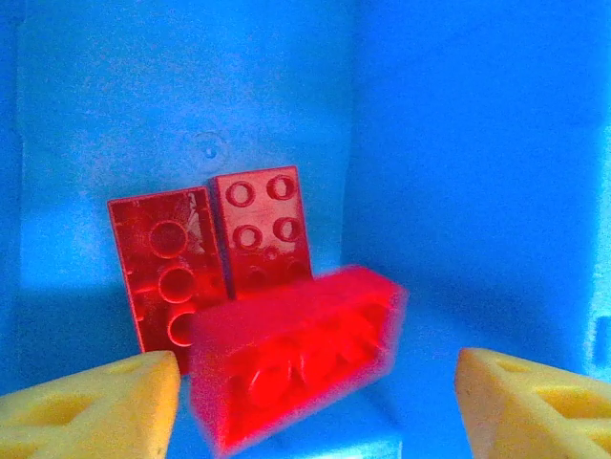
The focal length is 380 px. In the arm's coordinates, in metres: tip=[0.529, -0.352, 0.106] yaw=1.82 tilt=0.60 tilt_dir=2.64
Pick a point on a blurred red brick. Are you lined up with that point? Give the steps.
Blurred red brick: pixel (296, 368)
Going straight down, the gripper lands at: (298, 357)
Offset right in the picture ≈ 0.000 m
Offset up in the picture ≈ -0.003 m
Picture right, in the arm's axes = (cos(yaw), sin(yaw)) = (cos(1.82), sin(1.82)) = (-0.247, 0.969)
Picture up, in the arm's axes = (-sin(yaw), cos(yaw)) = (-0.969, -0.247)
Move = offset right * picture right + offset up * picture up = 0.000 * (-0.247, 0.969) + (-0.003) * (-0.969, -0.247) = (0.003, 0.001) m
Goal = tip + move = (0.529, -0.352) + (0.003, 0.001) = (0.532, -0.351) m
Length of the move = sqrt(0.003^2 + 0.001^2) = 0.003 m
Lined up (within 0.02 m)? 0.003 < 0.02, so yes
